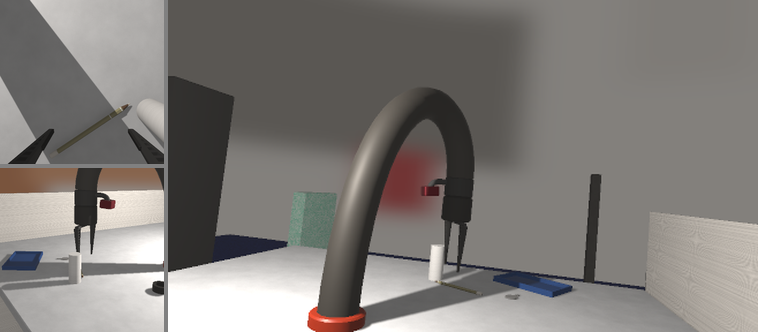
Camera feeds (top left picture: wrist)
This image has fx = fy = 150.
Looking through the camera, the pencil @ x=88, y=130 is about 8.3 inches away.
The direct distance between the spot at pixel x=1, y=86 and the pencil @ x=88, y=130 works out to 5.7 inches.
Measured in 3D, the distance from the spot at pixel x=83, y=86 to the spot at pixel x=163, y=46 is 5.0 inches.
